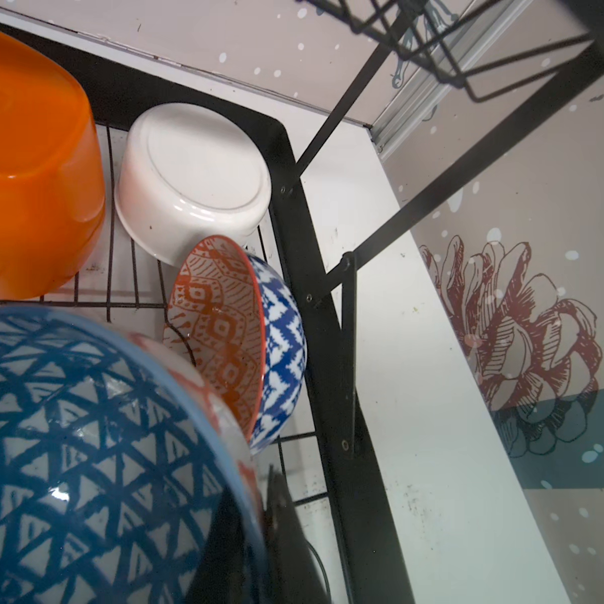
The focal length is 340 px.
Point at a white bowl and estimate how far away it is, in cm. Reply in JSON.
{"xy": [195, 179], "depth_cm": 21.5}
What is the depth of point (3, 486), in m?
0.118
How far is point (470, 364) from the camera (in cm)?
46.5
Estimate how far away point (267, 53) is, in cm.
43.1
